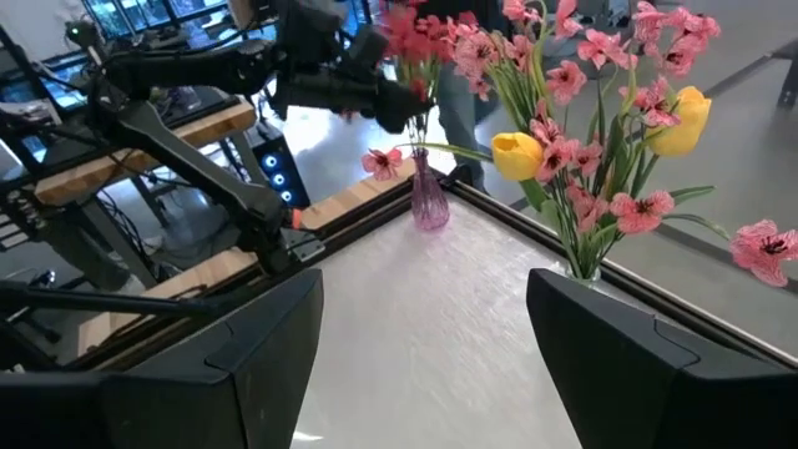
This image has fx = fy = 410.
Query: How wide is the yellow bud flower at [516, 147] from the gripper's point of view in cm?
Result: 3.5cm
